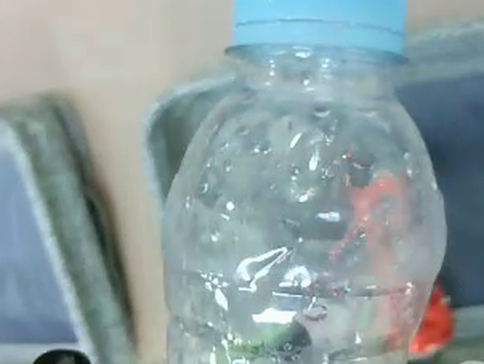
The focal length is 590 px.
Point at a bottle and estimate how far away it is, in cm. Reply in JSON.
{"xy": [302, 246], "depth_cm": 8.5}
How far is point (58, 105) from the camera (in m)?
0.400
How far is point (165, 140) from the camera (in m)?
0.322
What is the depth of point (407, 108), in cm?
36.8
